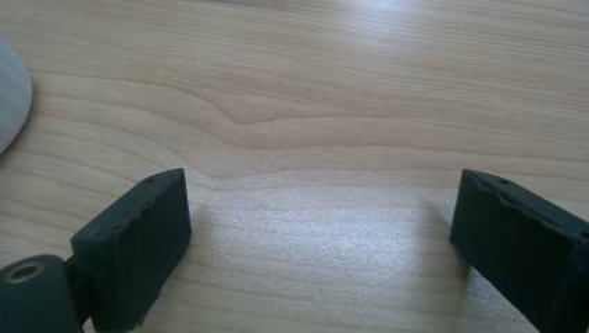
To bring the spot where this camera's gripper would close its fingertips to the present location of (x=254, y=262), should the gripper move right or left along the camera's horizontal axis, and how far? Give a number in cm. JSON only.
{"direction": "left", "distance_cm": 2.2}

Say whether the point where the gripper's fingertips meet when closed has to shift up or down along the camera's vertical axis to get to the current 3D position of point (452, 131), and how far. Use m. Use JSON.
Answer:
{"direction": "up", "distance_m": 0.021}

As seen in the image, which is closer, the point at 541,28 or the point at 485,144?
the point at 485,144

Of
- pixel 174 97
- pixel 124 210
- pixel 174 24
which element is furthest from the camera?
pixel 174 24

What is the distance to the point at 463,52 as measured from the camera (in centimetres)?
14.0

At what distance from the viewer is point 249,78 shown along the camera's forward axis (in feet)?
0.44

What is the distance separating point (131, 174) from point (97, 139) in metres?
0.02

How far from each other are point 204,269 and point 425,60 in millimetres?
128

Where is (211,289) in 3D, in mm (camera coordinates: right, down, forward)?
(-26, 39, 95)

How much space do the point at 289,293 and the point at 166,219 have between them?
45 mm

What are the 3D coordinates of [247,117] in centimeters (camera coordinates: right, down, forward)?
(-1.9, -2.0, 12.4)

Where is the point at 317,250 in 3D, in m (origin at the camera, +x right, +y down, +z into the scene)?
(0.008, 0.028, 0.100)

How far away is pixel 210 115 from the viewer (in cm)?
12.4

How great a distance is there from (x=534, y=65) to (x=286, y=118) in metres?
0.12

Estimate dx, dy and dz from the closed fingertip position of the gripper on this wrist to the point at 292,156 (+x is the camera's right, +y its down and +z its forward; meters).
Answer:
(-0.009, -0.010, 0.004)

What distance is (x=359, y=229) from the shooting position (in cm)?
10.3

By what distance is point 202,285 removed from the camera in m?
0.10

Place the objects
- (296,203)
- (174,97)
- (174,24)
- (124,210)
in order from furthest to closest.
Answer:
(174,24), (174,97), (296,203), (124,210)

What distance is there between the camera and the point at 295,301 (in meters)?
0.09

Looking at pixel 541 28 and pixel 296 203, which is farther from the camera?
pixel 541 28

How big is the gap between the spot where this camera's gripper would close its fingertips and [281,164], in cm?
1.6

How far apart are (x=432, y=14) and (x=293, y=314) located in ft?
0.50

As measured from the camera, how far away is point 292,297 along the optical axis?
0.09 meters

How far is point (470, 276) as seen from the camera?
3.78 inches

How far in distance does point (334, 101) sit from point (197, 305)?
9.1 cm

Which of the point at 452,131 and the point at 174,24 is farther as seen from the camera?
the point at 174,24

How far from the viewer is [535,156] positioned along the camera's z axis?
0.12 m
